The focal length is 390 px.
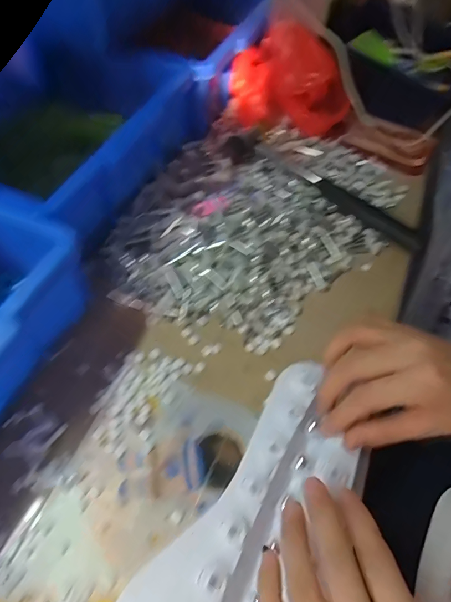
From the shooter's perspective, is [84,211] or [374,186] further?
[374,186]

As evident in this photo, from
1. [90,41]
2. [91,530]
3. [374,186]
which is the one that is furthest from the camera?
[374,186]

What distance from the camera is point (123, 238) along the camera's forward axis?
39.0 cm

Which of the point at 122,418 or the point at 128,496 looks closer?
the point at 128,496

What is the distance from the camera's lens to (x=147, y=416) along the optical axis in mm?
306

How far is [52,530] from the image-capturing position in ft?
0.87

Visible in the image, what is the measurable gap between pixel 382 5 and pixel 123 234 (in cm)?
39.8

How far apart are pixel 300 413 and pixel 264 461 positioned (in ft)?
0.14

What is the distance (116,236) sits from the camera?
0.39 metres

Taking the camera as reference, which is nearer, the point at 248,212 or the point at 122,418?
the point at 122,418

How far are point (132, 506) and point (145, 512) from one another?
0.035 ft

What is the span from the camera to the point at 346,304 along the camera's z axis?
0.37 metres

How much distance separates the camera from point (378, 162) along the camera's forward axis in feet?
1.59

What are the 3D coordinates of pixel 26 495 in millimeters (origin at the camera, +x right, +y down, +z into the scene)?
(-138, 135, 273)

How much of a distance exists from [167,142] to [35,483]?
350mm

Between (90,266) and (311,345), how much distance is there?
0.707 ft

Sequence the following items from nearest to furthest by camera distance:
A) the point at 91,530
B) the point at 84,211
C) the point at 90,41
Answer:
the point at 91,530, the point at 84,211, the point at 90,41

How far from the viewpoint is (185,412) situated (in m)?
0.31

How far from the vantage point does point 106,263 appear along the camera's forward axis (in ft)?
1.21

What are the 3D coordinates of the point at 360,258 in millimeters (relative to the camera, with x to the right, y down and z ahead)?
(137, -44, 399)

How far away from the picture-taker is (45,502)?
272 mm

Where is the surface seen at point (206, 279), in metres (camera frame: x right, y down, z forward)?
(-0.017, -0.019, 0.355)

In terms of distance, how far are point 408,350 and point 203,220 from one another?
0.755ft
